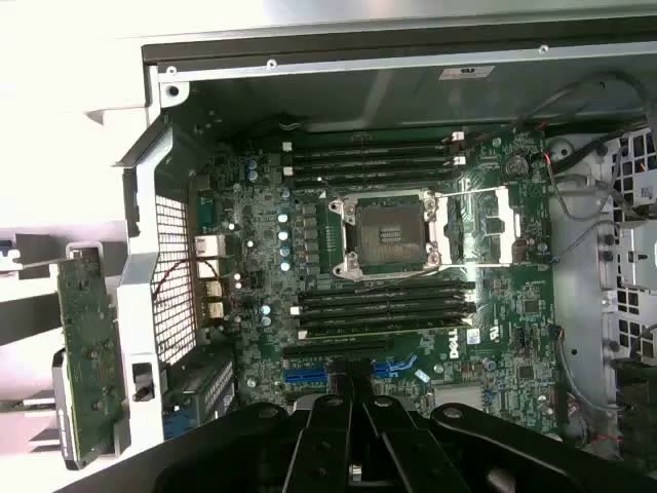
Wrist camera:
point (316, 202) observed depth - 0.352 meters
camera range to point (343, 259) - 0.351 meters
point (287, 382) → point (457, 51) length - 0.283 meters
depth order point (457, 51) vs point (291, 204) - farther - Point (291, 204)
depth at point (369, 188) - 0.354 meters
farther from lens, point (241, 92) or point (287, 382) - Point (287, 382)
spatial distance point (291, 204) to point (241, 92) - 0.132 meters
